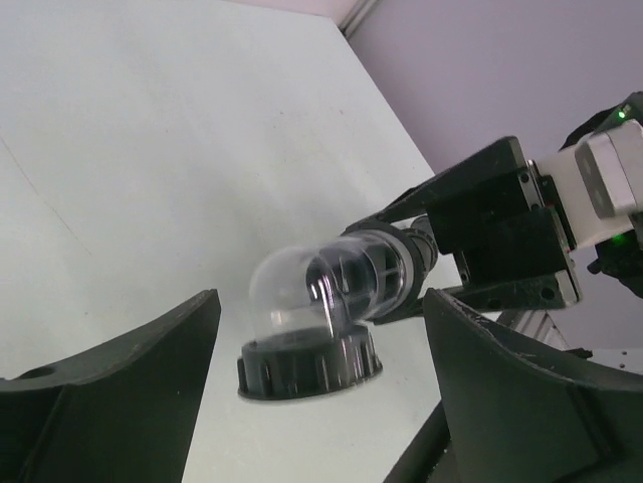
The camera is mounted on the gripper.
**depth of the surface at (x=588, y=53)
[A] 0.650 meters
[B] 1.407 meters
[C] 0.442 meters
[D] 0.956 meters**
[A] 0.650 meters

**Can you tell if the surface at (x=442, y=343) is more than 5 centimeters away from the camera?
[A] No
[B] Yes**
[B] Yes

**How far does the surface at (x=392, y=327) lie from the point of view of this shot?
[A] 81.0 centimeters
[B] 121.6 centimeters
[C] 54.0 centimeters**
[C] 54.0 centimeters

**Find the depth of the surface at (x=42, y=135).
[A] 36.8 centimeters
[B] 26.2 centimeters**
[A] 36.8 centimeters

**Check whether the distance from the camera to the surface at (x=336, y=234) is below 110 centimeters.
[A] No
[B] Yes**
[B] Yes

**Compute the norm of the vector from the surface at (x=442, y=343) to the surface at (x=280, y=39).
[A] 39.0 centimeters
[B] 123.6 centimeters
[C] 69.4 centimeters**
[C] 69.4 centimeters

